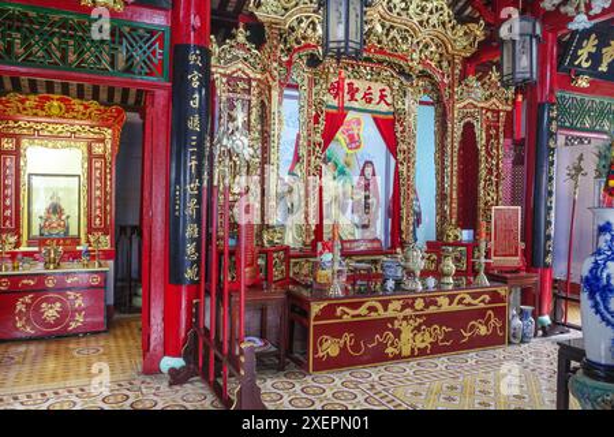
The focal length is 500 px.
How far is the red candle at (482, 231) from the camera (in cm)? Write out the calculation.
Edge pixels: (482, 220), (482, 241)
Real span ~ 24.1 cm
Span in the image = 241 - 220 = 21 px
Distance from the camera = focal length * real span / span in the image = 500 * 24.1 / 21 = 573.8 cm
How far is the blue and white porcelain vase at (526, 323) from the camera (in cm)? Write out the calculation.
Edge pixels: (526, 305), (529, 342)
Real span ~ 37.6 cm
Span in the image = sqrt((529 - 526)**2 + (342 - 305)**2) = 37 px
Distance from the camera = focal length * real span / span in the image = 500 * 37.6 / 37 = 508.1 cm
